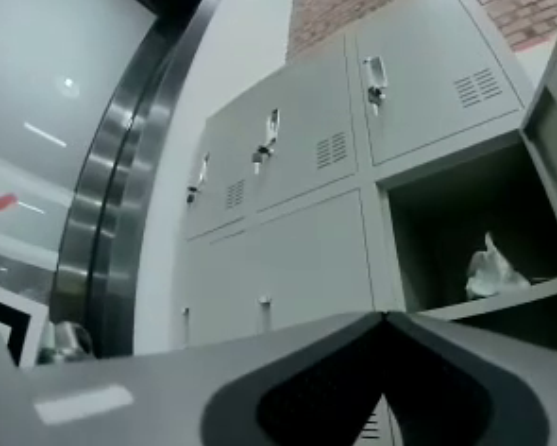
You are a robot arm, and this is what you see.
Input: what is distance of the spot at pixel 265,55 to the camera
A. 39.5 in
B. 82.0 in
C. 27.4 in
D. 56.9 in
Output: D
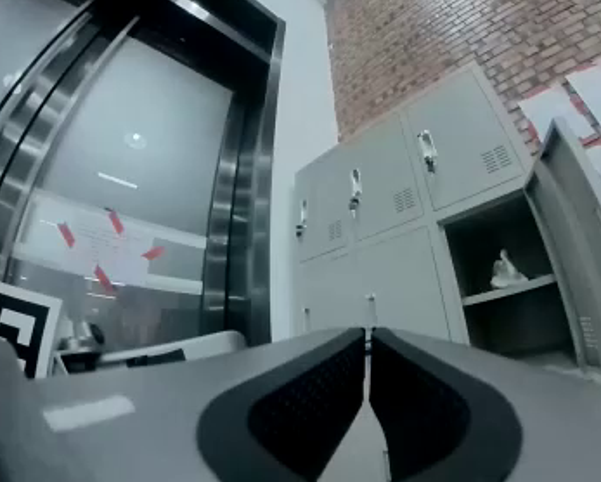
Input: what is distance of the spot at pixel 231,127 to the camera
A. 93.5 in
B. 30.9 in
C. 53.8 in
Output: C
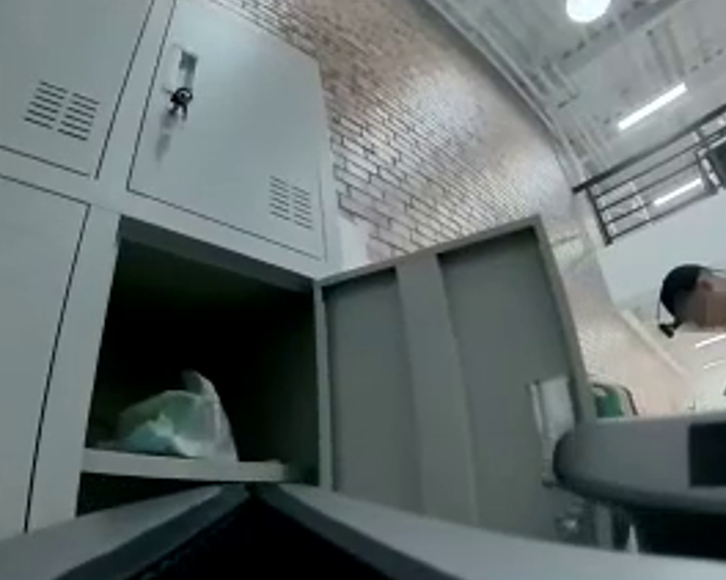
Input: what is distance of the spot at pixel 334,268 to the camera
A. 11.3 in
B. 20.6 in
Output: B
